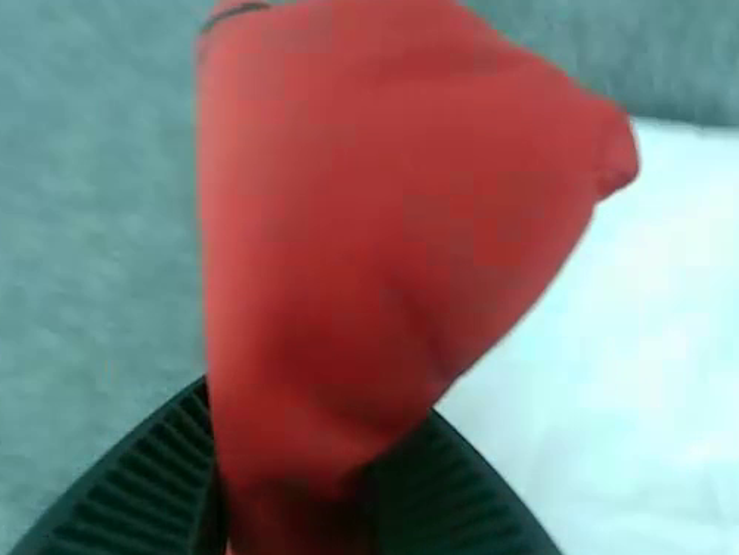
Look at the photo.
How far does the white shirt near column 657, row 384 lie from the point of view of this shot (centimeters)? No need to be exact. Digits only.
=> 25
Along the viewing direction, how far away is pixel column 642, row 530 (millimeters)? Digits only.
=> 248
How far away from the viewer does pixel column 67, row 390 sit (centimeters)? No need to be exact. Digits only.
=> 31
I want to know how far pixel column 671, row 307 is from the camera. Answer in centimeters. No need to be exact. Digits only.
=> 26
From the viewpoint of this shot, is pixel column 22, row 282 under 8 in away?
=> no
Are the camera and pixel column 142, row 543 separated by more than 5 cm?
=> yes
